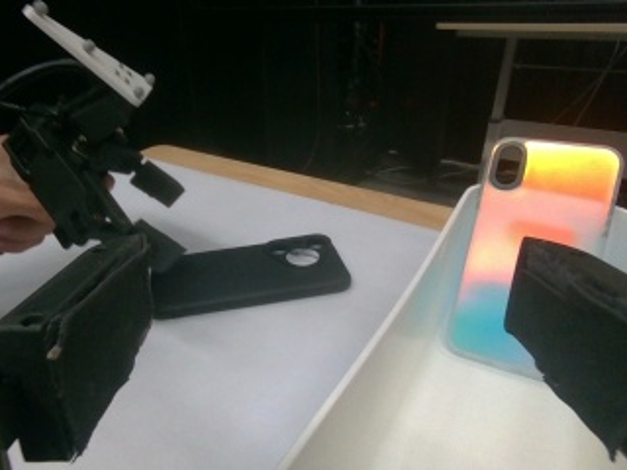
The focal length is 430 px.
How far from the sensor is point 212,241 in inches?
16.39

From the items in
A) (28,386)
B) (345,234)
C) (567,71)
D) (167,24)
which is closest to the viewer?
(28,386)

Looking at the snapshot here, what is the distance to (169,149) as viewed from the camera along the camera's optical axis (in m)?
0.704

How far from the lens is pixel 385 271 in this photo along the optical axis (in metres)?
0.374

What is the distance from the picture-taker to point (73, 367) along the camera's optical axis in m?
0.064

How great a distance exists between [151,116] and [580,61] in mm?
1508

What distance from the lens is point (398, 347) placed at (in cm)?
20.4

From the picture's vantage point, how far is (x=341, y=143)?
179.2cm

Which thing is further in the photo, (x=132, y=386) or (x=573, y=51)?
(x=573, y=51)

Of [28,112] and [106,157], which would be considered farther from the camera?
[106,157]

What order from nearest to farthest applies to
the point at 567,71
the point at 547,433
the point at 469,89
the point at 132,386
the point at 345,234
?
the point at 547,433 < the point at 132,386 < the point at 345,234 < the point at 567,71 < the point at 469,89

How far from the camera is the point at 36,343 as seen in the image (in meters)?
0.058

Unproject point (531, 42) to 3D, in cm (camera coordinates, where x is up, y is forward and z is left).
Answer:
(68.0, 154.2, -76.7)

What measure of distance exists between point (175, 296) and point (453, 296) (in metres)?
0.206

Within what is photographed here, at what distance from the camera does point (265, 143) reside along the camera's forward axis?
168.1 cm

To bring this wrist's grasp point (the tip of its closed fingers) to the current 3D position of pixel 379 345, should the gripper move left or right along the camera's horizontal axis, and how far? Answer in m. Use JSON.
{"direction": "right", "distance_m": 0.025}

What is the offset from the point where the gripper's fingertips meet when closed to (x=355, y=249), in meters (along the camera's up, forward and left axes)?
(-0.006, 0.293, -0.038)

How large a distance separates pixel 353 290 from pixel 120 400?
18.9 cm

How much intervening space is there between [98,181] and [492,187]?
254 millimetres

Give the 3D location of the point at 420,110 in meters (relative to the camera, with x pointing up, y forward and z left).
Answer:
(0.519, 1.802, -0.442)

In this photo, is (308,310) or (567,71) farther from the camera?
(567,71)

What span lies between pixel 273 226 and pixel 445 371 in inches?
9.02

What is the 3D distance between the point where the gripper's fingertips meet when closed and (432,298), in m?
0.155

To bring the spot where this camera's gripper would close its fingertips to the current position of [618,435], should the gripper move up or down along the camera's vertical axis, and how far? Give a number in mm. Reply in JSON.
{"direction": "down", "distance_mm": 24}

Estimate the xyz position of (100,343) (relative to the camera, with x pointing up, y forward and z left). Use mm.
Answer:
(-19, 71, 37)

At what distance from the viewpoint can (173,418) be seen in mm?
246

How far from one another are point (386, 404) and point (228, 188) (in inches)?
14.42
